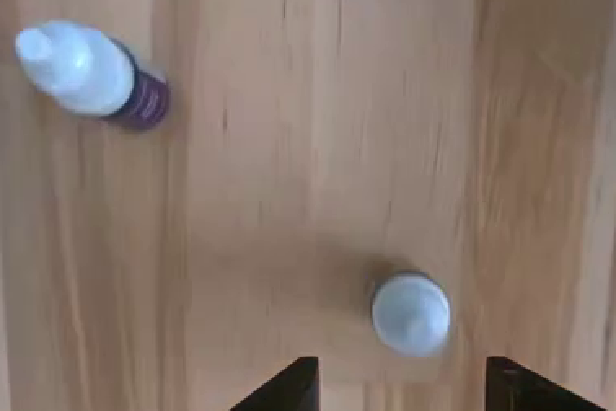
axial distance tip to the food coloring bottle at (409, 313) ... 10 mm
